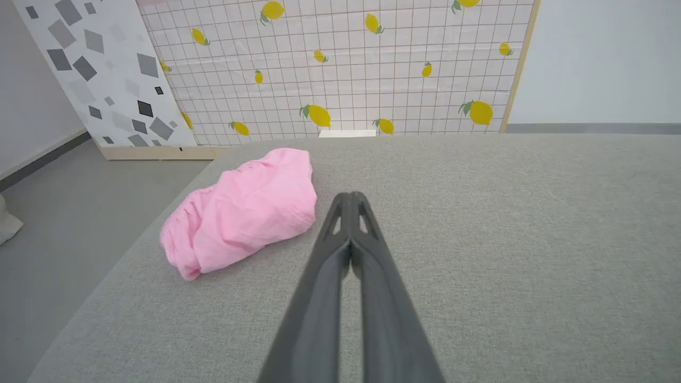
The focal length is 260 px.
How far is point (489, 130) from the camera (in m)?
0.95
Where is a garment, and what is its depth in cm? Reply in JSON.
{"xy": [247, 213], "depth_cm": 24.7}
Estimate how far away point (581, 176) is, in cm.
33.3
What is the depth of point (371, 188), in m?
0.35
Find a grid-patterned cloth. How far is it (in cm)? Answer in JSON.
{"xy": [370, 85], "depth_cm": 90.7}
